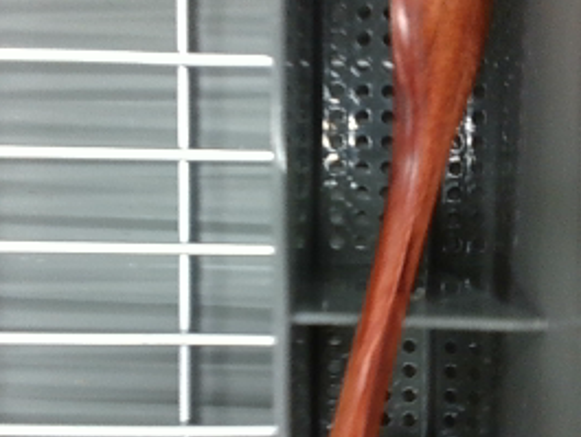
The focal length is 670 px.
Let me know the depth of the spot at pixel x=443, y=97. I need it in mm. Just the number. 118
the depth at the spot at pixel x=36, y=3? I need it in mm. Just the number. 229
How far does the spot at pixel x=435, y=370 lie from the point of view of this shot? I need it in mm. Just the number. 218
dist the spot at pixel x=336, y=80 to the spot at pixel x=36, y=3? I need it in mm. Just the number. 106
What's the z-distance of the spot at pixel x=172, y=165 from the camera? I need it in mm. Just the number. 231
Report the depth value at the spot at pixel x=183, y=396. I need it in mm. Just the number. 227
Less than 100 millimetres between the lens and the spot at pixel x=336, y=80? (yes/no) no
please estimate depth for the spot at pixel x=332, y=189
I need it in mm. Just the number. 216
